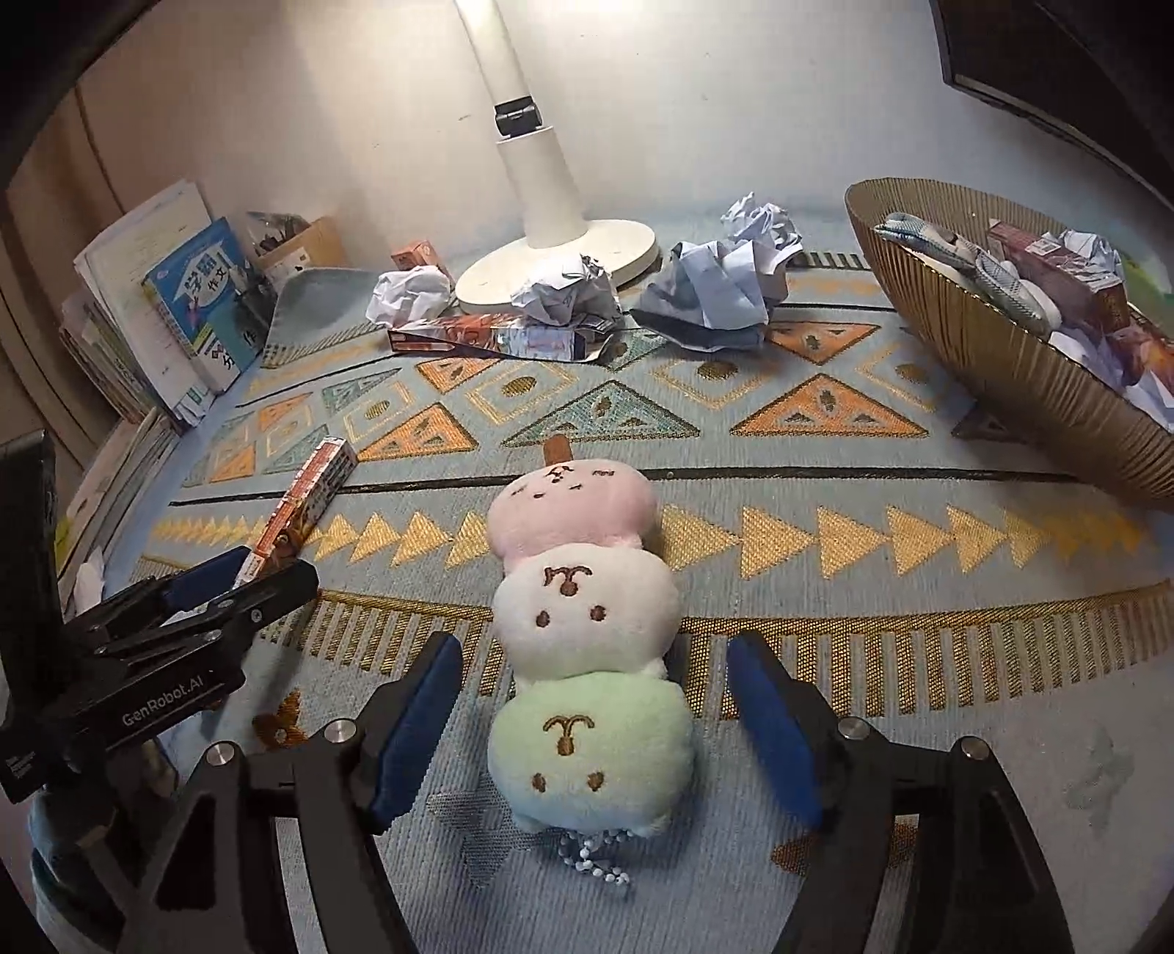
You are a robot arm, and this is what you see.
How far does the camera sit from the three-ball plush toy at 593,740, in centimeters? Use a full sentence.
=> The three-ball plush toy at 593,740 sits 8.8 centimeters from the camera.
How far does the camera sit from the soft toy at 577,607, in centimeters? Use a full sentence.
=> The soft toy at 577,607 sits 10.7 centimeters from the camera.
